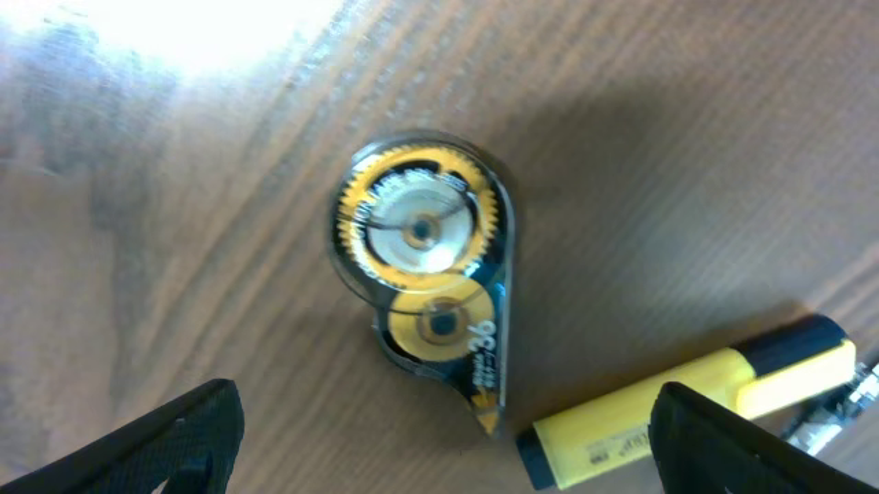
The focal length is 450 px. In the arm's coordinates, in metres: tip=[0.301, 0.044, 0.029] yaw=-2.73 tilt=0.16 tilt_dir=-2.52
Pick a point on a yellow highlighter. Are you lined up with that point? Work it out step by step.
Yellow highlighter: at (758, 376)
Going straight down, the gripper lands at: (421, 320)
Error right in the picture ≈ 0.115 m
Error up in the picture ≈ -0.032 m
Picture right, in the arm's axes = (cos(yaw), sin(yaw)) = (cos(-2.73), sin(-2.73)) = (-0.916, -0.400)
Picture up, in the arm's axes = (-sin(yaw), cos(yaw)) = (0.400, -0.916)
Move = error right * picture right + error up * picture up = 0.115 * (-0.916, -0.400) + (-0.032) * (0.400, -0.916) = (-0.118, -0.017) m
New position = tip + move = (0.301, 0.044) + (-0.118, -0.017) = (0.183, 0.027) m
Length of the move = sqrt((-0.118)^2 + (-0.017)^2) = 0.119 m
Lined up (within 0.02 m)? 0.119 >= 0.02, so no
